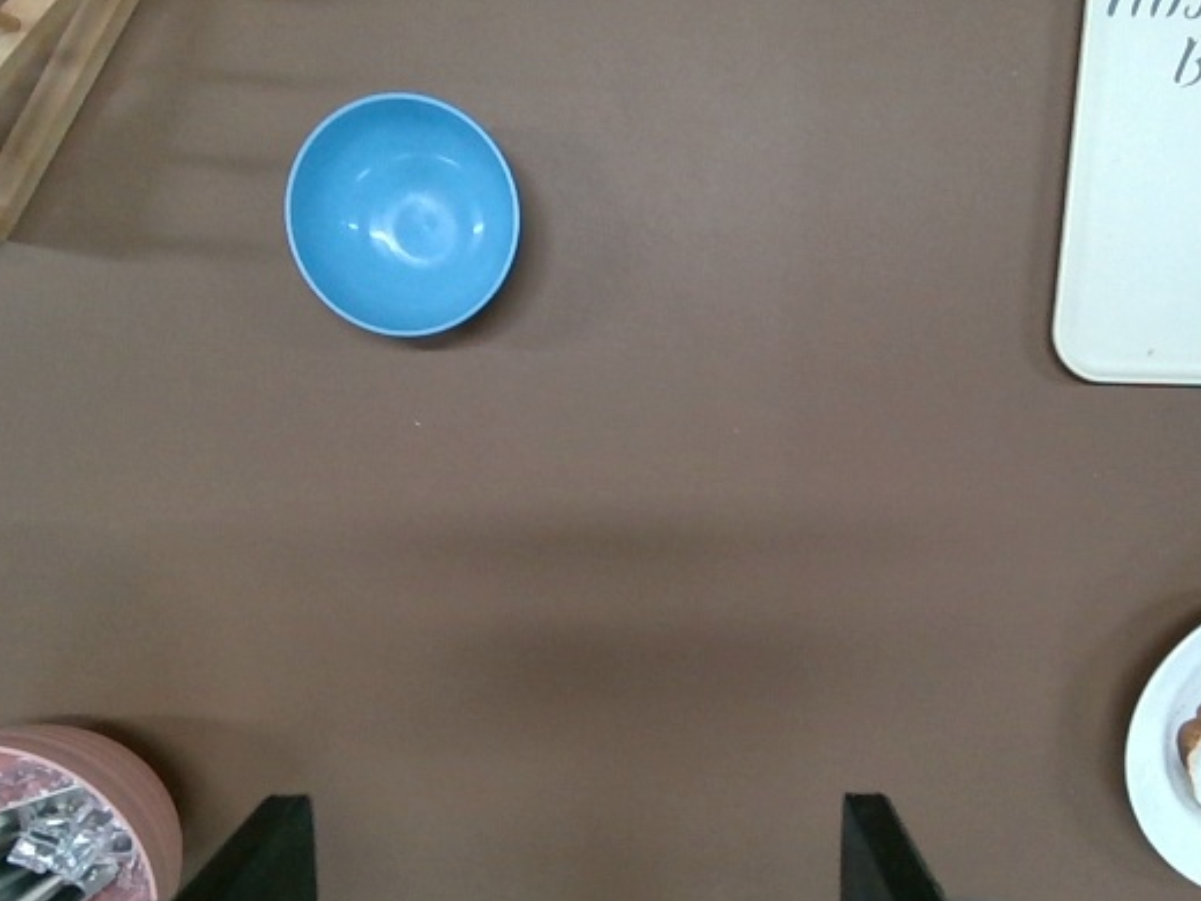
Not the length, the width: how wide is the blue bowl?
5.3 inches.
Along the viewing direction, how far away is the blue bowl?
21.4 inches.
